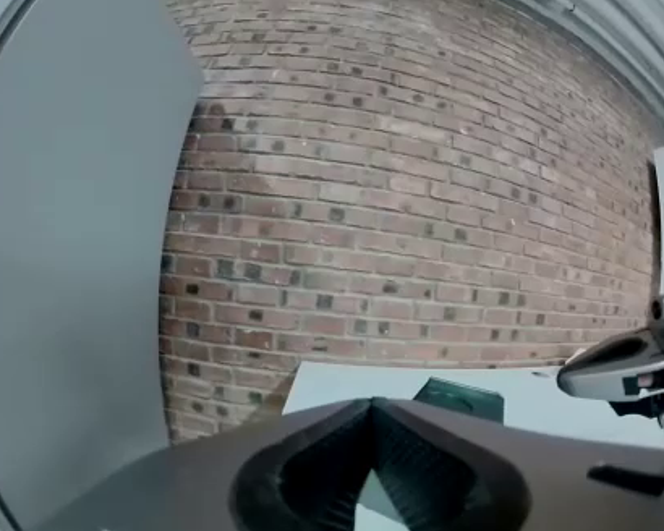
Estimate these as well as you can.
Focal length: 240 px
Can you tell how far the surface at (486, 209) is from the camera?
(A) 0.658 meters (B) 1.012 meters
A
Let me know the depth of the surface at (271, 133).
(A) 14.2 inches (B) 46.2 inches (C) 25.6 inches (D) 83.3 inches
C
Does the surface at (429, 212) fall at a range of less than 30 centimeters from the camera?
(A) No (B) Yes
A
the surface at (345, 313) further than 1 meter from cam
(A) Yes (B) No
B
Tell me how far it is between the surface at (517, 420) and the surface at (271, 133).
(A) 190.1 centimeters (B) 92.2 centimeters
B
